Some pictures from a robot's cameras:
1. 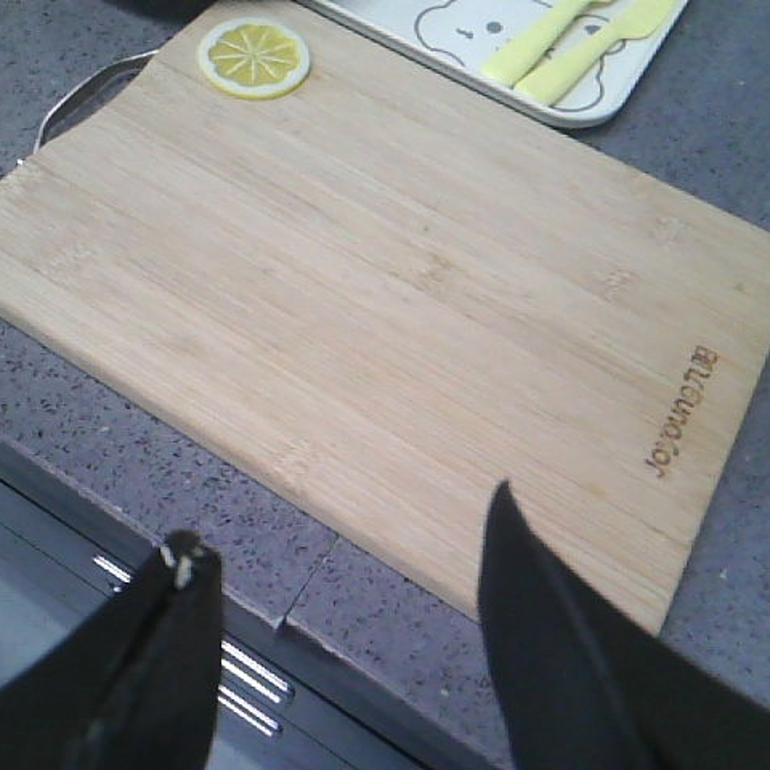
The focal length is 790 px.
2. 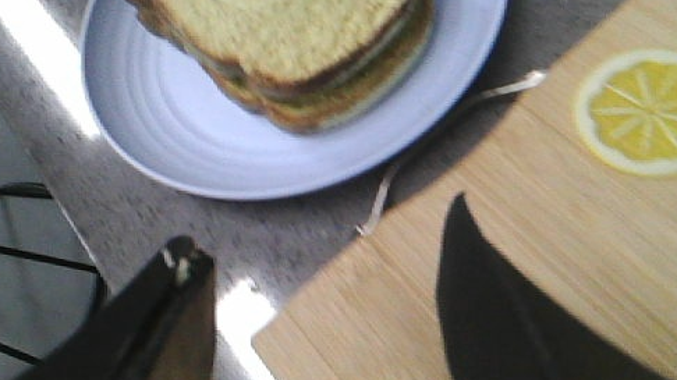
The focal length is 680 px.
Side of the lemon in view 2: right.
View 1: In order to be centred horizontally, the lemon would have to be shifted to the right.
